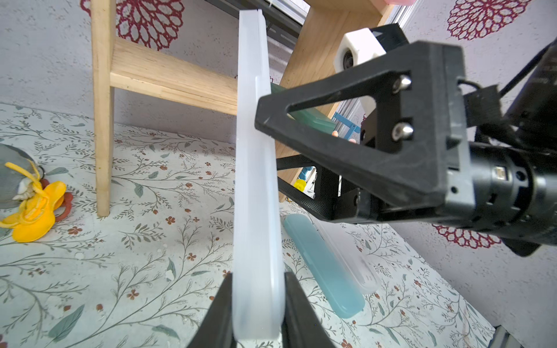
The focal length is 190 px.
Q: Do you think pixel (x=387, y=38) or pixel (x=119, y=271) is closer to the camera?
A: Pixel (x=387, y=38).
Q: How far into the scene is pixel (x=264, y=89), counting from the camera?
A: 99 mm.
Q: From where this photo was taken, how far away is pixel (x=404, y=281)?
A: 482 mm.
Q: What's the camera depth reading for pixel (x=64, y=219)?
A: 275 mm.
